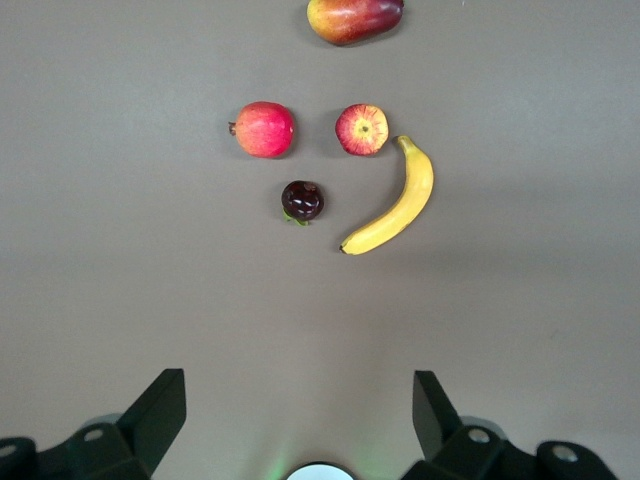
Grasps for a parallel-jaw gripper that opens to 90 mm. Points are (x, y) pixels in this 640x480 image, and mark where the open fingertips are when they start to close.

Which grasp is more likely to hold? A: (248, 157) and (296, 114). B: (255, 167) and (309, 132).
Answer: A

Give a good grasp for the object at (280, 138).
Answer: [[259, 162], [272, 96]]

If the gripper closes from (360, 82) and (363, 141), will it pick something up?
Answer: No

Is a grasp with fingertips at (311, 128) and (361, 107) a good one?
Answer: No

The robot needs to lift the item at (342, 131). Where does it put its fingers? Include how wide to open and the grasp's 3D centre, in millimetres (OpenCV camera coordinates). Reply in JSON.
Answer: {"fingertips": [[345, 100], [374, 159]], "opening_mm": 89, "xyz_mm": [51, -157, 535]}

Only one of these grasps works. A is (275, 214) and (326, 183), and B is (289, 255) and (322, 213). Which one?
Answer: A

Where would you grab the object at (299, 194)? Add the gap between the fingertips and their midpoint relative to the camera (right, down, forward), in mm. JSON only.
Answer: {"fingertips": [[278, 185], [327, 213]], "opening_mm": 82, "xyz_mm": [-29, -66, 571]}

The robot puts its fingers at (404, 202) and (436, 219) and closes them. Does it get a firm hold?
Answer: No

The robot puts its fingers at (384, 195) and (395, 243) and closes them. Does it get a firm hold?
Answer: Yes

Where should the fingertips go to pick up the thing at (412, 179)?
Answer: [[384, 199], [419, 218]]

